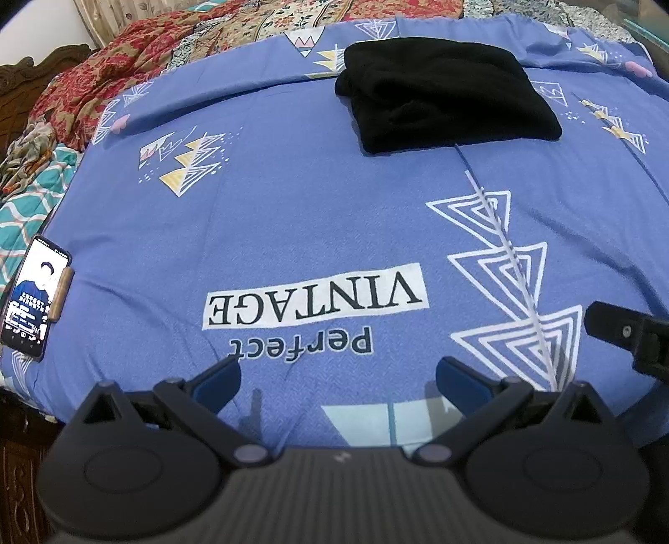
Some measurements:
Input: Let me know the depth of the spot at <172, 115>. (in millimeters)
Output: Roughly 482mm.
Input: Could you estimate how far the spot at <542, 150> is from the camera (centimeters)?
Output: Roughly 25.2cm.
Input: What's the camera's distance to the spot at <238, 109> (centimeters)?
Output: Roughly 42.2cm.
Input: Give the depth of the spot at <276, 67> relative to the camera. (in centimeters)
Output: Roughly 44.4cm.
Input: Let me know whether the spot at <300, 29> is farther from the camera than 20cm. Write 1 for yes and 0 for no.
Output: 1
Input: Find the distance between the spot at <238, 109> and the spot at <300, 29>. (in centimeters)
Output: Roughly 23.2cm.
